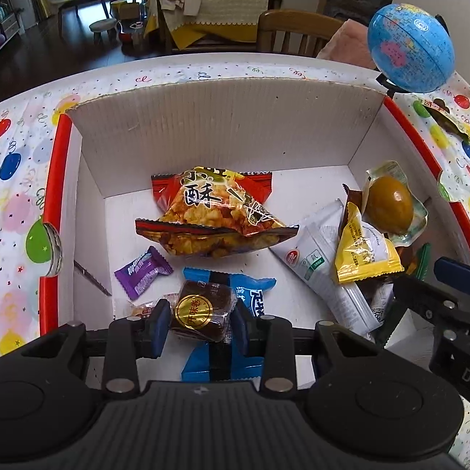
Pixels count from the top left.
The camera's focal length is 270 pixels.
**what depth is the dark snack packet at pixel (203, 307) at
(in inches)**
5.3

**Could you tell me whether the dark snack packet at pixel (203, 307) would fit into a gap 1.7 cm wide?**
no

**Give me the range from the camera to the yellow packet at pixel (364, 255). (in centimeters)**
15.1

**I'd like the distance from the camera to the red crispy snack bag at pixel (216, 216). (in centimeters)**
16.5

